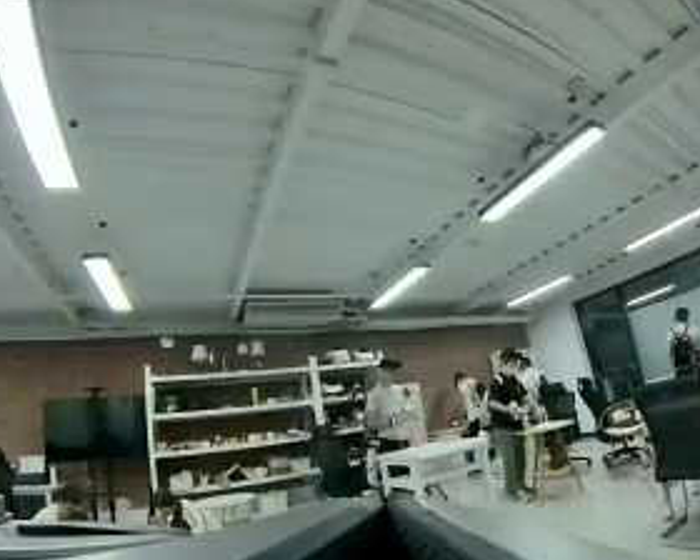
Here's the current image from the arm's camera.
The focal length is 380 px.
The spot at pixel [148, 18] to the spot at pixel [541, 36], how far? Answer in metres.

2.01 metres

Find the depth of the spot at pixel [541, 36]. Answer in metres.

1.78 metres

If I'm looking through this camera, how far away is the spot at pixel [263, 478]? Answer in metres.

4.00 metres

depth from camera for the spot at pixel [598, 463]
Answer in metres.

3.63 metres

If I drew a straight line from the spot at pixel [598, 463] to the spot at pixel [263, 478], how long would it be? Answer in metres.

3.99 metres

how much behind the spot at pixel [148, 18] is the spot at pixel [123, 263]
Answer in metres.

2.06 metres

